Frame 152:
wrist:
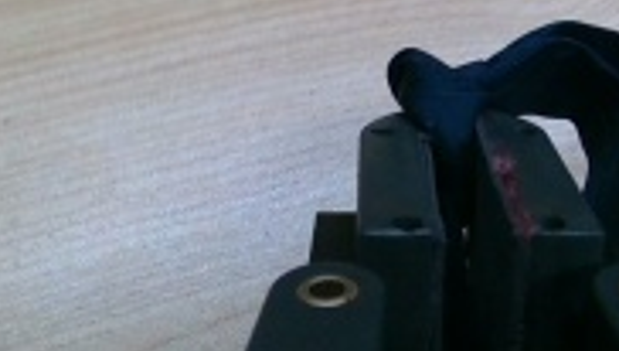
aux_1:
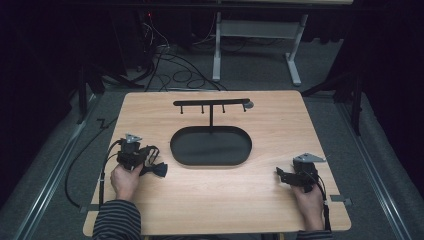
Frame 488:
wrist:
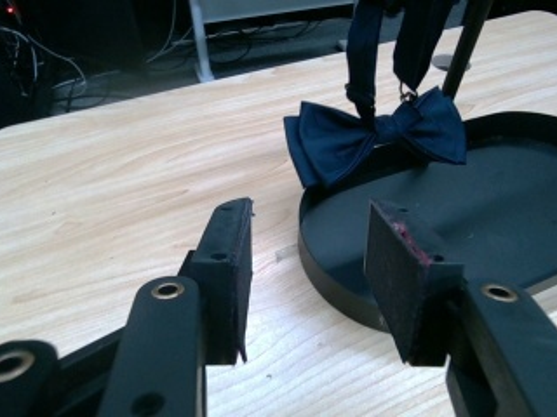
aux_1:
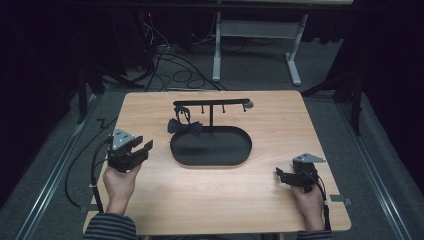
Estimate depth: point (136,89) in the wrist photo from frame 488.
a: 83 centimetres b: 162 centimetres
b: 162 centimetres
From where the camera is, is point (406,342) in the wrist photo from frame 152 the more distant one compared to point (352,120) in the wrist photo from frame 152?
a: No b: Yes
a: No
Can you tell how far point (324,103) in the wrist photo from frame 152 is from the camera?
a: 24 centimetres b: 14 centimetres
b: 14 centimetres
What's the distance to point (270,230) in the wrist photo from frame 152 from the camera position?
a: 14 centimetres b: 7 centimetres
a: 14 centimetres
